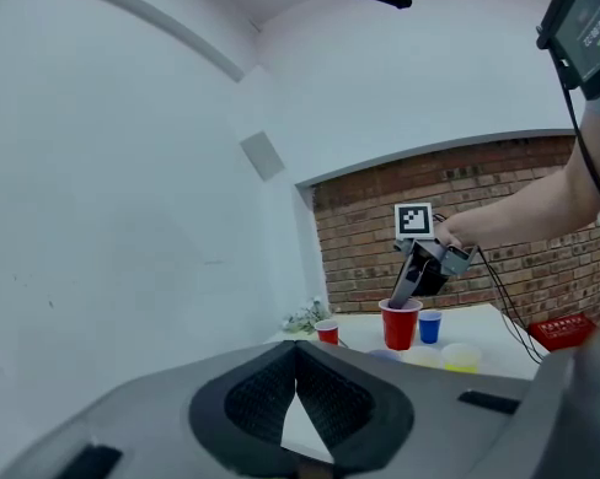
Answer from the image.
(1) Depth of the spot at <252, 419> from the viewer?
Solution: 6.0 cm
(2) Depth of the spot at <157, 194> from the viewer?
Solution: 46.6 cm
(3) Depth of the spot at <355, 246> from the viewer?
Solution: 94.9 cm
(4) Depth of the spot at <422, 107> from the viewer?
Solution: 65.9 cm
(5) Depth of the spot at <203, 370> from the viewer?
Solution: 6.7 cm
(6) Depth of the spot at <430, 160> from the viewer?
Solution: 78.3 cm
